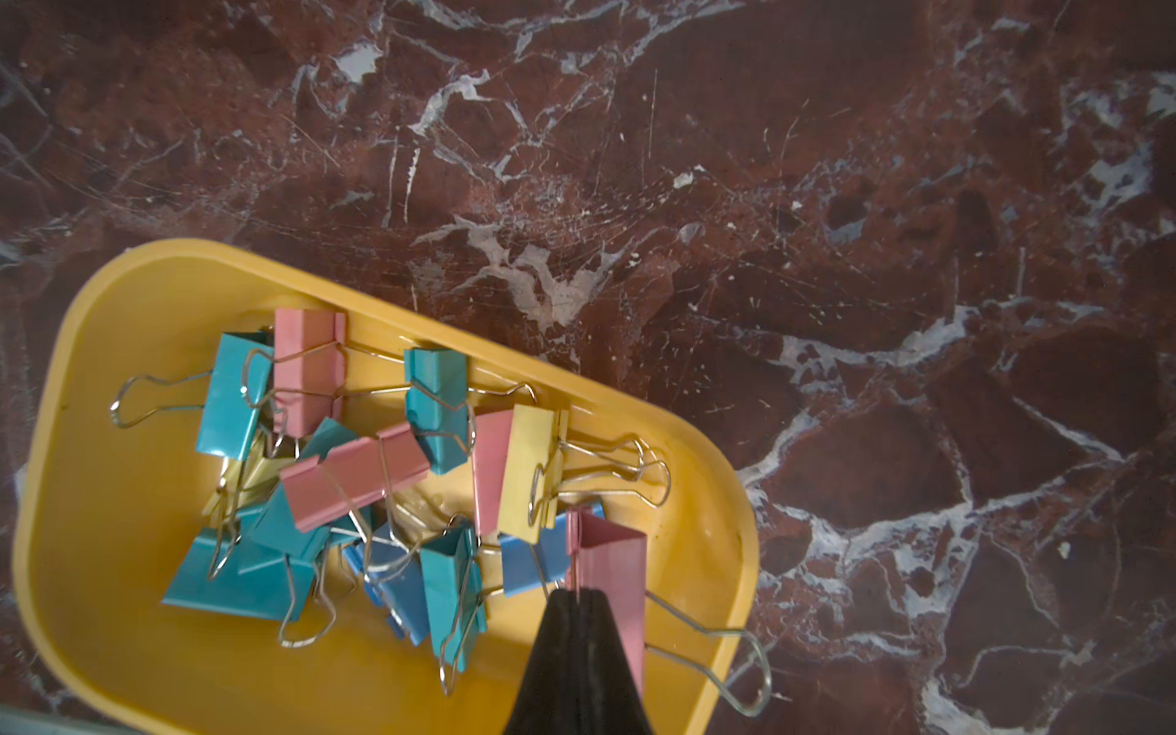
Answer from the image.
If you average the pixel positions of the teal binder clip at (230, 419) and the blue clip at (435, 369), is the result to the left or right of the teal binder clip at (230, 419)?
right
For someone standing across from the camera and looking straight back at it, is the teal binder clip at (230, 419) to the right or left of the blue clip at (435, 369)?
right
